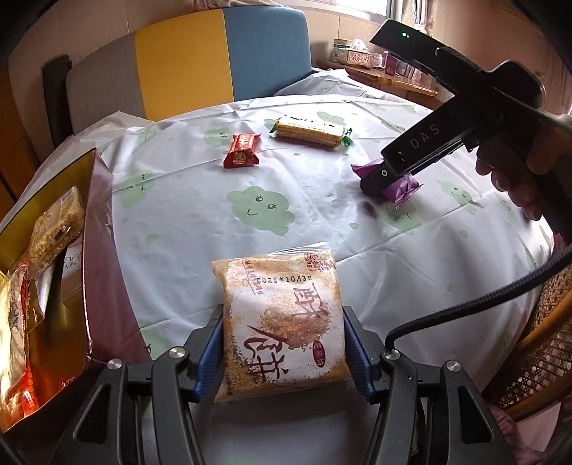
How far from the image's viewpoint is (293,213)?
0.179 metres

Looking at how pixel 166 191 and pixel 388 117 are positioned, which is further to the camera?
pixel 388 117

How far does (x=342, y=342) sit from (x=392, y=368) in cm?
3.1

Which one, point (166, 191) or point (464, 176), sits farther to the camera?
point (464, 176)

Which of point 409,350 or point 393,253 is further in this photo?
point 393,253

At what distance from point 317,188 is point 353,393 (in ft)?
0.550

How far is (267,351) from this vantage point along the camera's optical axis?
85 millimetres

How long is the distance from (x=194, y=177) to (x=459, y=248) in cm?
26.8

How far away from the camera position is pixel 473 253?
0.157 meters

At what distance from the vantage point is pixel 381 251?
0.154 m

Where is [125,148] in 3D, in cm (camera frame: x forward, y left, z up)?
(25.6, 24.2, 13.4)

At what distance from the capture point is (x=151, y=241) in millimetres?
153

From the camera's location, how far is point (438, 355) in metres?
0.100

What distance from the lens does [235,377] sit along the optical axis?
0.079 metres

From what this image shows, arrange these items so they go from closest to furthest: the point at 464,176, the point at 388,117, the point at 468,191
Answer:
the point at 468,191 → the point at 464,176 → the point at 388,117

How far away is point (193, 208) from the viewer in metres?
0.179

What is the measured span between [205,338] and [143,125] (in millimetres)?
831

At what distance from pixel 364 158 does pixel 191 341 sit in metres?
0.259

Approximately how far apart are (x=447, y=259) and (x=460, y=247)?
0.091 ft

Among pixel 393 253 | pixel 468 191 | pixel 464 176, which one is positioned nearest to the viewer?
pixel 393 253

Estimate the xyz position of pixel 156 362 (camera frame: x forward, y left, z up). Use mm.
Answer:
(60, 46, -45)

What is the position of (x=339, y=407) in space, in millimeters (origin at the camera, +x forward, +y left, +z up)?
(86, -28, -88)

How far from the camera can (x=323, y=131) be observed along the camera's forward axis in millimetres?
262
